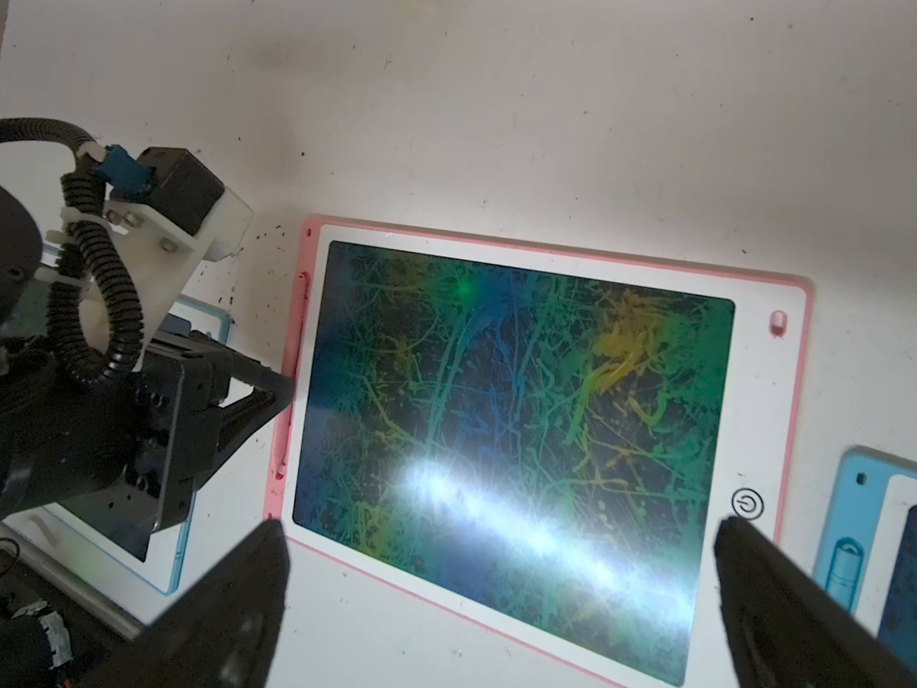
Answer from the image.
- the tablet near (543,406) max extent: 28 centimeters
